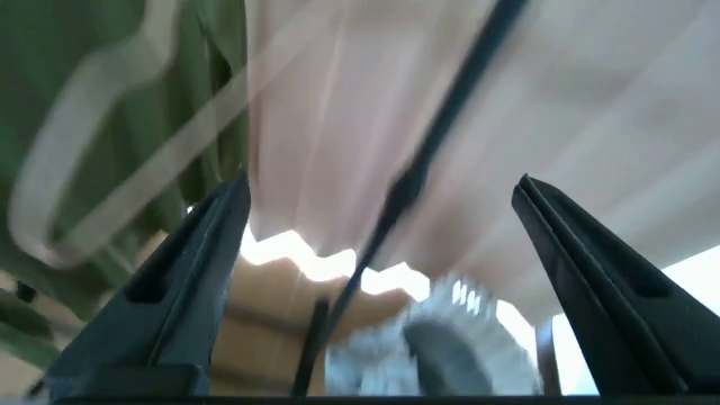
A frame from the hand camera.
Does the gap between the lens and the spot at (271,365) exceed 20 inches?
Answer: yes
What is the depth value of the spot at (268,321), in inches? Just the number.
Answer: 39.5
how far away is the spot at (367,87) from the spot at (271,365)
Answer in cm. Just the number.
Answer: 75.0
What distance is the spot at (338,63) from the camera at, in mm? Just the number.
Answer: 590
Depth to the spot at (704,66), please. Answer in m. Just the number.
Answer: 0.547
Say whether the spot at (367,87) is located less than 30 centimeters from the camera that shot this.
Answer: no
